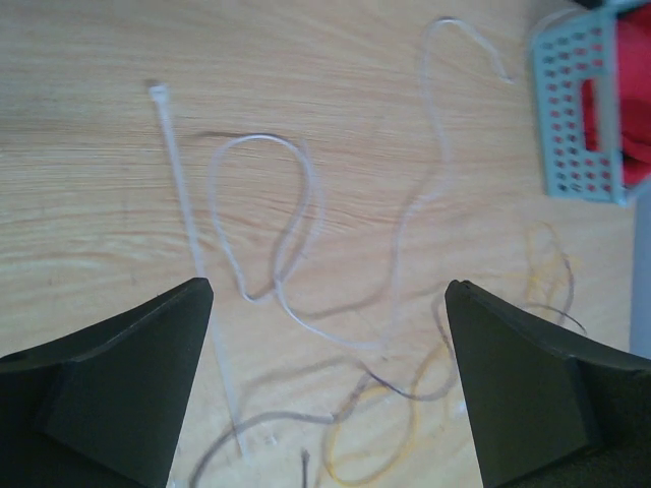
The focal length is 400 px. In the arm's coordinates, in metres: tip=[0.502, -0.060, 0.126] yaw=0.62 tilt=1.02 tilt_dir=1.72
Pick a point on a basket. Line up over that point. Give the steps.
Basket: at (575, 51)
Where the gripper would land: (202, 271)
Offset right in the picture ≈ 0.367 m
Offset up in the picture ≈ 0.213 m
Picture right, in the arm's axes = (cos(yaw), sin(yaw)) = (cos(0.62), sin(0.62)) = (0.814, 0.581)
Picture up, in the arm's axes = (-sin(yaw), cos(yaw)) = (-0.581, 0.814)
Move = offset right × picture right + offset up × picture up = 0.367 × (0.814, 0.581) + 0.213 × (-0.581, 0.814) = (0.175, 0.387) m
Goal = tip + move = (0.502, -0.060) + (0.175, 0.387) = (0.677, 0.327) m
Distance to move = √(0.175² + 0.387²) = 0.425 m
Lined up to begin with (within 0.02 m)? 0.425 ≥ 0.02, so no
